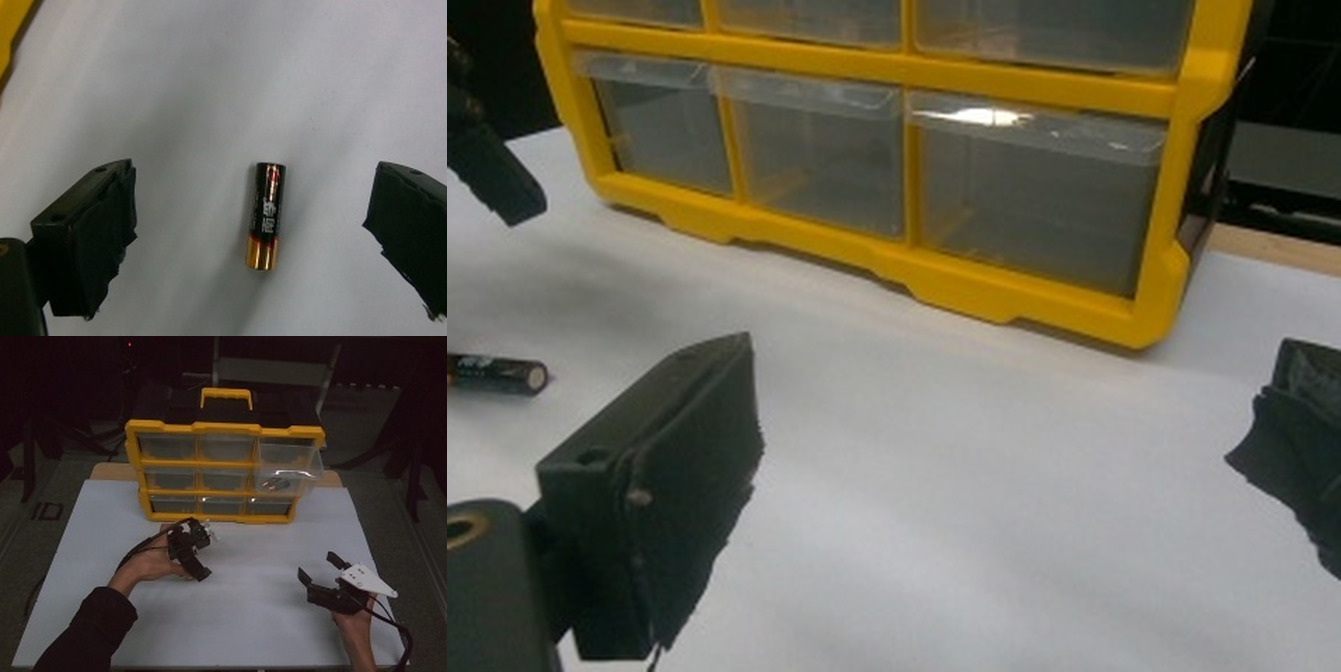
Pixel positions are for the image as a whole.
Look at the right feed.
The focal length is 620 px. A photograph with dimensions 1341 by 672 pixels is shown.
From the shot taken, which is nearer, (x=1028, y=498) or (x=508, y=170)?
(x=1028, y=498)

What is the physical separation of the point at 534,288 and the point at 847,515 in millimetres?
248

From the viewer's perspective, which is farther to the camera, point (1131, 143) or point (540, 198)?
point (540, 198)

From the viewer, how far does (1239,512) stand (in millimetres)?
204

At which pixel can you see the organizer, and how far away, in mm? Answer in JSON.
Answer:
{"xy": [1028, 295], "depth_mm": 290}

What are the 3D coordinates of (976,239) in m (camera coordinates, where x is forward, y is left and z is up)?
(0.307, -0.042, 0.048)

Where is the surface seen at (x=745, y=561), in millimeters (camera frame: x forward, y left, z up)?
(201, 47, -72)

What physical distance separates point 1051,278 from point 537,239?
32.6 centimetres

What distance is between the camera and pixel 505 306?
0.341m

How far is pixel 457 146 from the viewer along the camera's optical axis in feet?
0.887

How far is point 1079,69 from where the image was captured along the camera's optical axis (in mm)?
240

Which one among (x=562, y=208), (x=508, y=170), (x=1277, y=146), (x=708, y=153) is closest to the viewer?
(x=508, y=170)

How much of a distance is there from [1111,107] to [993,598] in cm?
18.2

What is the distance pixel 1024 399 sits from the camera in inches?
10.27

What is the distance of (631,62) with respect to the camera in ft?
1.207

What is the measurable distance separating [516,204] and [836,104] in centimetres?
15.0

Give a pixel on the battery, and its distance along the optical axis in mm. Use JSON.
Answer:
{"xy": [485, 372], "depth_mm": 272}

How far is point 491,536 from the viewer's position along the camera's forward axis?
0.064 m

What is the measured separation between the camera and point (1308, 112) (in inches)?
58.08
